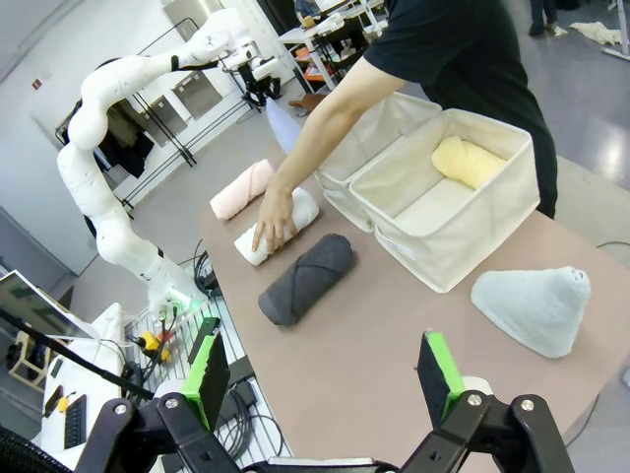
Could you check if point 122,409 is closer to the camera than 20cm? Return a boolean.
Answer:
true
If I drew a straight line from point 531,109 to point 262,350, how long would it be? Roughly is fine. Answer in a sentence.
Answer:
The Euclidean distance from point 531,109 to point 262,350 measures 76cm.
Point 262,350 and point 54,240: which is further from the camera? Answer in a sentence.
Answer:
As for point 262,350 and point 54,240, the farther away is point 54,240.
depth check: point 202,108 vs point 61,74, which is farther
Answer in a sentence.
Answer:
Comparing point 202,108 with point 61,74, the object at greater depth is point 202,108.
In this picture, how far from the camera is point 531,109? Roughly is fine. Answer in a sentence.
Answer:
Point 531,109 appears at a camera distance of 63cm.
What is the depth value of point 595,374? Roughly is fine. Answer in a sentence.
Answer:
The distance from the camera to point 595,374 comes out to 36cm.
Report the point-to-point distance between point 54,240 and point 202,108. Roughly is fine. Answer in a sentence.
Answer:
Point 54,240 and point 202,108 are 263cm apart.
